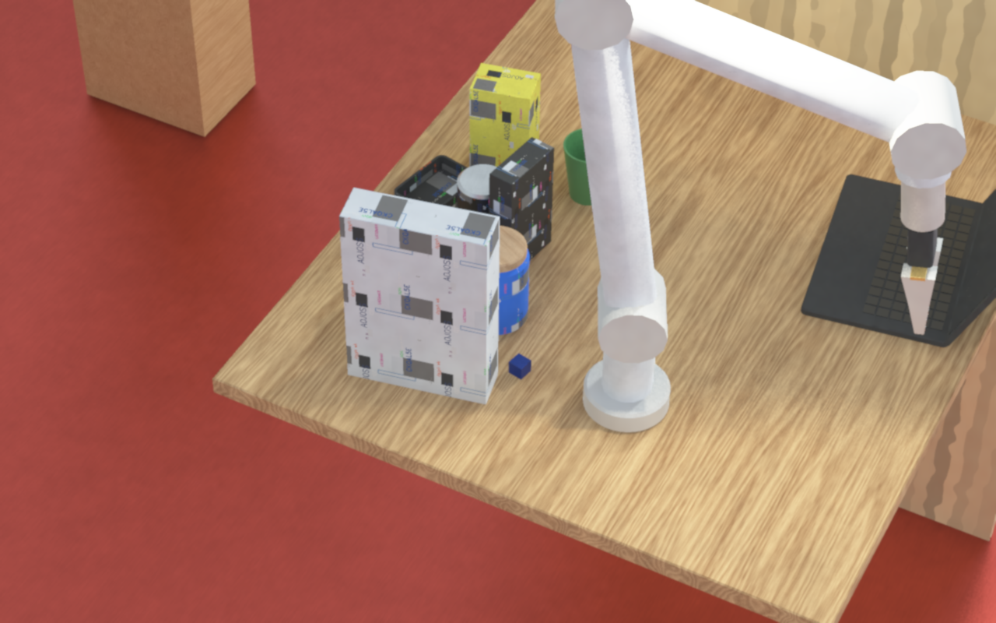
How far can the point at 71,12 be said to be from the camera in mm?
5102

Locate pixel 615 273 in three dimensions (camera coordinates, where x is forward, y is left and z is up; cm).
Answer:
(280.0, -14.6, 4.7)

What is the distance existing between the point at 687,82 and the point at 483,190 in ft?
1.661

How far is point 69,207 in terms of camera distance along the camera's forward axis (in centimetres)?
463.1

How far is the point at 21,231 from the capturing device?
457.8 centimetres

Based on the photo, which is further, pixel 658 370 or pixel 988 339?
pixel 988 339

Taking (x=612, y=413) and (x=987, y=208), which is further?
(x=987, y=208)

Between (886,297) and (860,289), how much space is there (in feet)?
0.127

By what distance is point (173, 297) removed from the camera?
4.445 meters

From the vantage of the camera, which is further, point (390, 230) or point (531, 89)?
point (531, 89)

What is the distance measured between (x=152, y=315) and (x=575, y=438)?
65.08 inches

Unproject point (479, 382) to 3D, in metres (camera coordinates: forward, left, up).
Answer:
(2.975, 0.024, -0.094)

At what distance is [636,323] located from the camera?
2.836m

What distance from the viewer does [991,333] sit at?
12.141ft

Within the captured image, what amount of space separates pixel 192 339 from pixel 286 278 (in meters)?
0.244

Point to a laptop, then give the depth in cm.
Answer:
(878,256), 319.8 cm

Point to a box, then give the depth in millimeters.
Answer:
(525, 193), 3096 millimeters

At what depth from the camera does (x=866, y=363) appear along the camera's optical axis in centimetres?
306.3

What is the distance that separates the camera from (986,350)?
3.730 metres
